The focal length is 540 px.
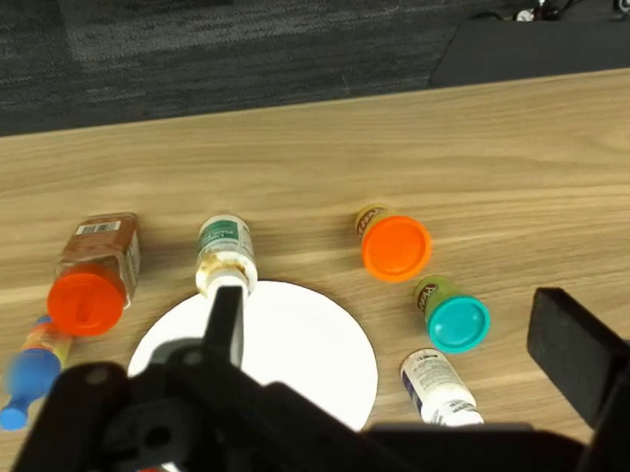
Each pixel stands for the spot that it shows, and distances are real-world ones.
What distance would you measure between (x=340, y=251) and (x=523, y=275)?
0.17 meters

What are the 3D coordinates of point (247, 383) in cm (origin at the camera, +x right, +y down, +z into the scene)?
(-1.3, 2.8, 10.0)

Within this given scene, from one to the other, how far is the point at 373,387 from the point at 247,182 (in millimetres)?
222

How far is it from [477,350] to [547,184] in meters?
0.17

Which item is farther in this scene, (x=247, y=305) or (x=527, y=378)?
(x=527, y=378)

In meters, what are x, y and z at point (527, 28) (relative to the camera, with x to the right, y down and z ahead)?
(0.453, -0.446, 1.172)

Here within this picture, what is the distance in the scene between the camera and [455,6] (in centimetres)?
143.8

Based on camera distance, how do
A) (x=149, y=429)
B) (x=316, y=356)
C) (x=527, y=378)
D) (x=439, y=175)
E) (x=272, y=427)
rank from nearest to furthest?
(x=272, y=427) < (x=149, y=429) < (x=439, y=175) < (x=316, y=356) < (x=527, y=378)

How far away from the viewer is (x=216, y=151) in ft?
1.31

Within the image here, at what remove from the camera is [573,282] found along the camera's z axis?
0.50m

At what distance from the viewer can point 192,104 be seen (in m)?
1.43

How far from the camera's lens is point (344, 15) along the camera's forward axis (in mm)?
1405

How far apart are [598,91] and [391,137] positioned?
0.17 m

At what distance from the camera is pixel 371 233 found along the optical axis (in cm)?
39.1

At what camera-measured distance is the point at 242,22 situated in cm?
137.1

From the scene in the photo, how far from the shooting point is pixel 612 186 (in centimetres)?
47.0

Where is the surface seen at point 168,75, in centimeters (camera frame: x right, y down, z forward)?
(-38.5, -42.3, 139.3)

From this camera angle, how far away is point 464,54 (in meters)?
1.34

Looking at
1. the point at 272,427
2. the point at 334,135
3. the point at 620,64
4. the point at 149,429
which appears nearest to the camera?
the point at 272,427

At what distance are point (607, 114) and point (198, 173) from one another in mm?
329

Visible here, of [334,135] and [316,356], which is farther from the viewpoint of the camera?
[316,356]

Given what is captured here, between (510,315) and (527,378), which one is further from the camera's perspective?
(527,378)

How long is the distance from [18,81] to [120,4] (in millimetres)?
330
